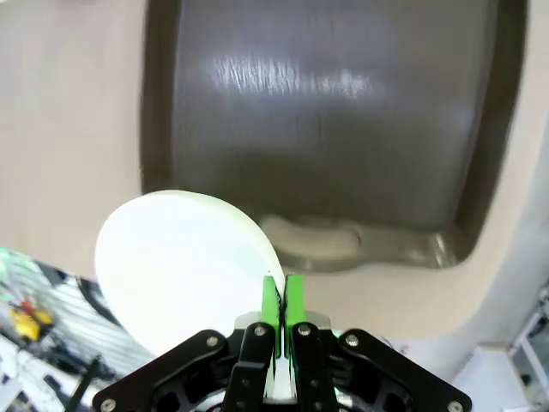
The range from the camera to point x=415, y=186 is 24.0 centimeters.
The range from the camera to point x=268, y=172 is 24.9 centimeters.
The range from the camera to point x=304, y=370 is 8.3 centimeters.
The range from the camera to point x=518, y=309 is 138.0 centimeters.
